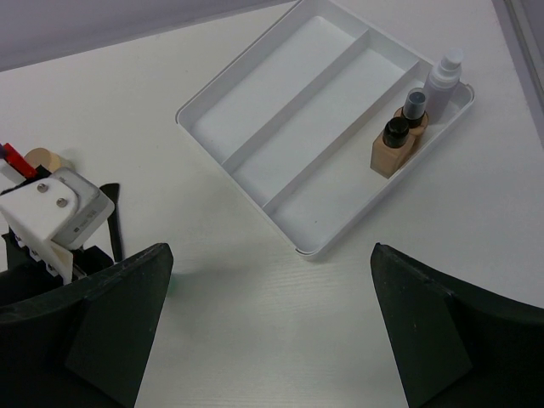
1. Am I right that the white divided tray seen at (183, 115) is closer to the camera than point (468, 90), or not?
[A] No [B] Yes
[A] No
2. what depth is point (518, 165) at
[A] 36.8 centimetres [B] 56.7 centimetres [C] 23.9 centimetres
[A] 36.8 centimetres
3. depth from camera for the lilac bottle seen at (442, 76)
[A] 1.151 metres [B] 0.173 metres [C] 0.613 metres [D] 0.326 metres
[D] 0.326 metres
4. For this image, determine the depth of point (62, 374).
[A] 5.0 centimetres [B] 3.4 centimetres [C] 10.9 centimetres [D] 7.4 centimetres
[D] 7.4 centimetres
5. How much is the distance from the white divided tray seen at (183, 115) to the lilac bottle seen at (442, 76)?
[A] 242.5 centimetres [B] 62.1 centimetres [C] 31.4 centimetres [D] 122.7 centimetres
[C] 31.4 centimetres
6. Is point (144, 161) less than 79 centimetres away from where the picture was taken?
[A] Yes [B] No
[A] Yes
